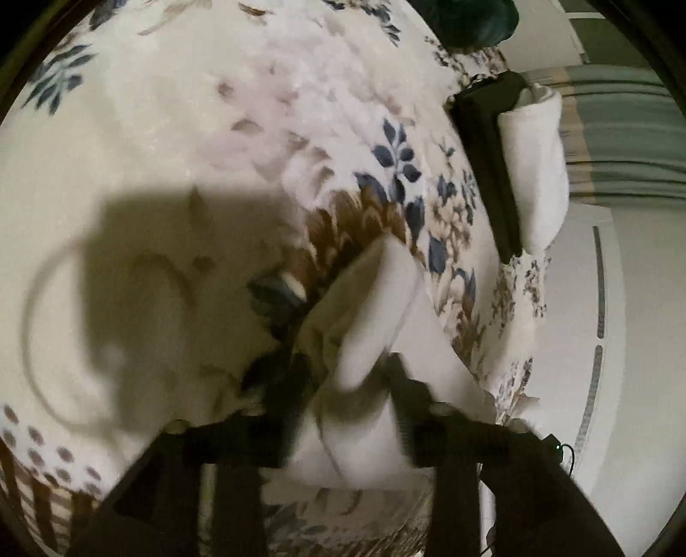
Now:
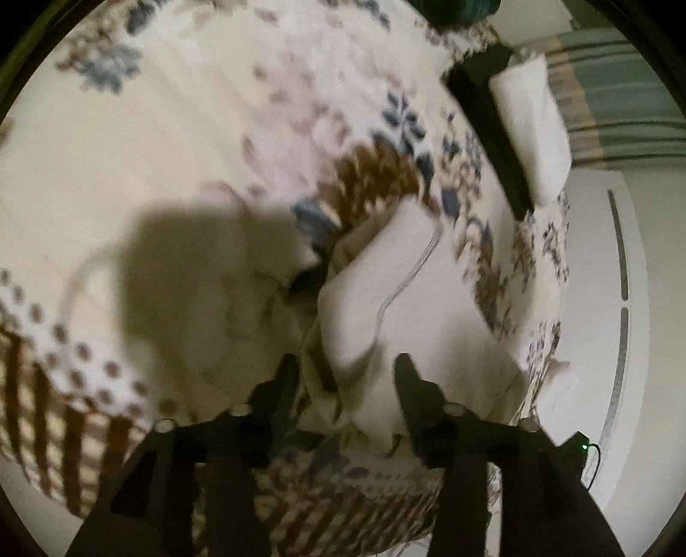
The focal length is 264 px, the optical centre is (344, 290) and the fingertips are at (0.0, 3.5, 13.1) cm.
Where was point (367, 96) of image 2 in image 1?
[359, 126]
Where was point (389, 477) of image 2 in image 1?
[346, 529]
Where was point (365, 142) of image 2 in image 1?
[347, 191]
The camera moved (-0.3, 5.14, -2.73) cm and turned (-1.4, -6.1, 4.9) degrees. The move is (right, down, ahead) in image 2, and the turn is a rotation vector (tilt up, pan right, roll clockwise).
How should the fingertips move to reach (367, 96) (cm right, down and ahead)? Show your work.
In image 1: (359, 126)
Lens distortion: too large to triangulate
Depth ~ 20.6 cm
Right of the camera ~ 2.2 cm
Down from the camera ~ -19.1 cm
From the fingertips = (right, down, depth) - fingertips = (2.2, -19.1, 20.6) - (0.0, 3.5, 13.1) = (2.2, -22.6, 7.5) cm
Between the fingers? no
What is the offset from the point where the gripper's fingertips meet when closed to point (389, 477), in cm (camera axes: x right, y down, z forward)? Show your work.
In image 1: (346, 529)
Lens distortion: too large to triangulate
Depth ~ 22.6 cm
Right of the camera ~ 4.7 cm
Down from the camera ~ 19.8 cm
From the fingertips = (right, down, depth) - fingertips = (4.7, 19.8, 22.6) - (0.0, 3.5, 13.1) = (4.7, 16.3, 9.5) cm
Between the fingers? no
